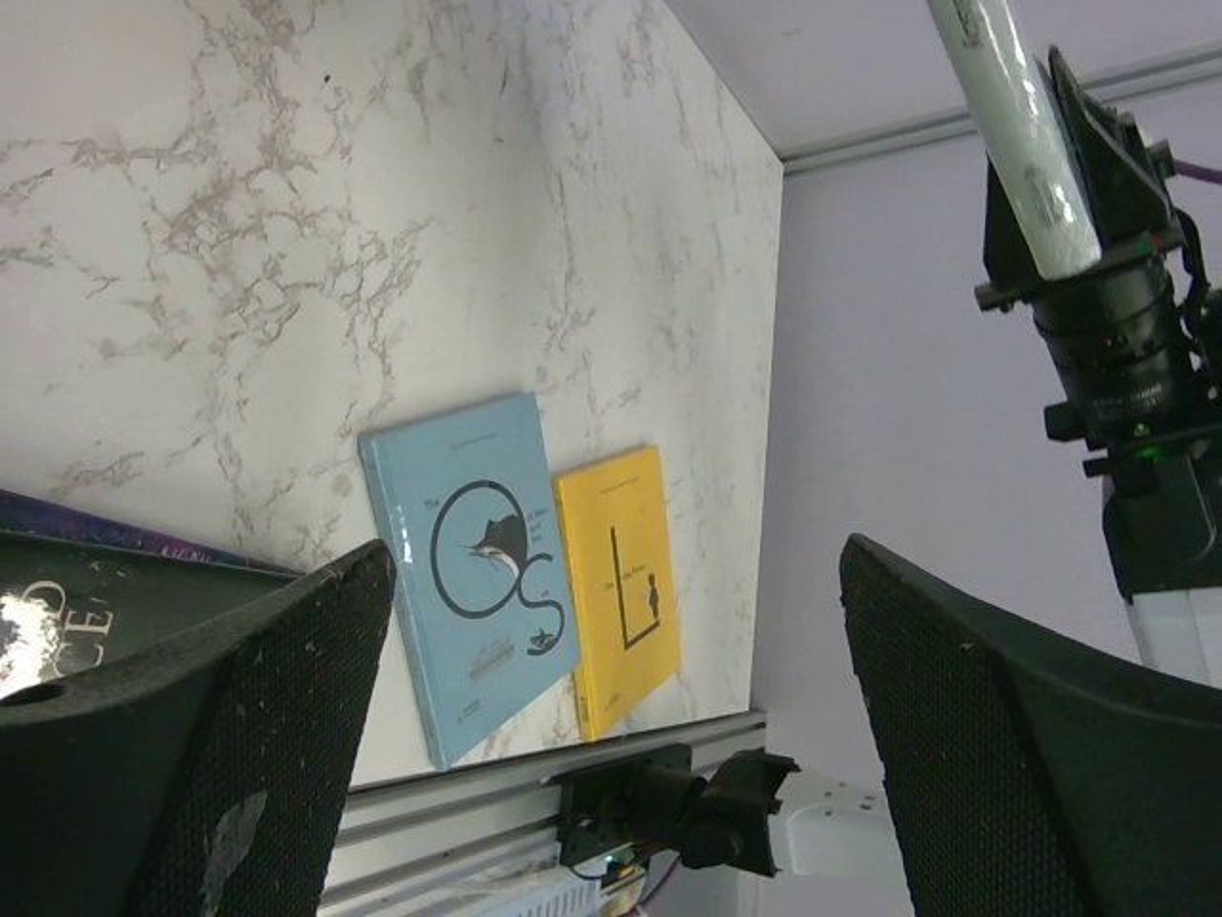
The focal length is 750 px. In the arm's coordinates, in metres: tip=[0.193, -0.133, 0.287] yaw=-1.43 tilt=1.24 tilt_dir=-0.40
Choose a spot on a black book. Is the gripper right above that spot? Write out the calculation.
Black book: at (83, 606)
Going straight down, the gripper lands at: (79, 535)
Offset right in the image ≈ -0.001 m
Offset up in the image ≈ -0.027 m
Image right, in the arm's axes = (cos(yaw), sin(yaw)) = (cos(-1.43), sin(-1.43)) = (0.140, -0.990)
Image up, in the arm's axes = (-sin(yaw), cos(yaw)) = (0.990, 0.140)
Move = offset right × image right + offset up × image up = -0.001 × (0.140, -0.990) + (-0.027) × (0.990, 0.140) = (-0.027, -0.003) m
Goal = tip + move = (0.193, -0.133) + (-0.027, -0.003) = (0.166, -0.136) m
Length of the move = √((-0.027)² + (-0.003)²) = 0.027 m
Lined up (within 0.02 m)? 0.027 ≥ 0.02, so no
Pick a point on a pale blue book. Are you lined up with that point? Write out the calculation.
Pale blue book: at (461, 482)
Going straight down, the gripper lands at: (79, 535)
Offset right in the image ≈ 0.219 m
Offset up in the image ≈ 0.029 m
Image right, in the arm's axes = (cos(yaw), sin(yaw)) = (cos(-1.43), sin(-1.43)) = (0.140, -0.990)
Image up, in the arm's axes = (-sin(yaw), cos(yaw)) = (0.990, 0.140)
Move = offset right × image right + offset up × image up = 0.219 × (0.140, -0.990) + 0.029 × (0.990, 0.140) = (0.059, -0.213) m
Goal = tip + move = (0.193, -0.133) + (0.059, -0.213) = (0.252, -0.346) m
Length of the move = √(0.059² + (-0.213)²) = 0.221 m
Lined up (within 0.02 m)? 0.221 ≥ 0.02, so no
